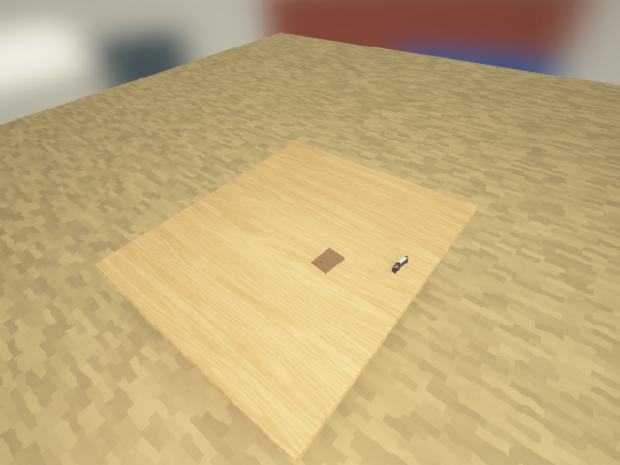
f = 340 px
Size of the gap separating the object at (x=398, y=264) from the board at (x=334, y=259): 15.5 cm
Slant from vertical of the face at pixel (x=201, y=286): 90°
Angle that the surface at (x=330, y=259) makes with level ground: 0°
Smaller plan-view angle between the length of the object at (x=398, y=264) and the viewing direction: 50°
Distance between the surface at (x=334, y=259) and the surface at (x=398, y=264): 20.2 cm
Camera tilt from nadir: 47°
